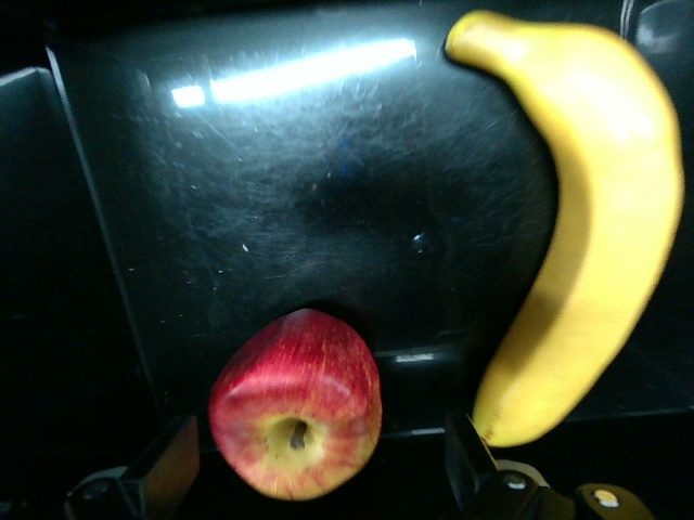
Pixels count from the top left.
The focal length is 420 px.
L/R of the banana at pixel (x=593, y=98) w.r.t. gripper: Right
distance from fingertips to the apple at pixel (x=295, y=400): 2 centimeters
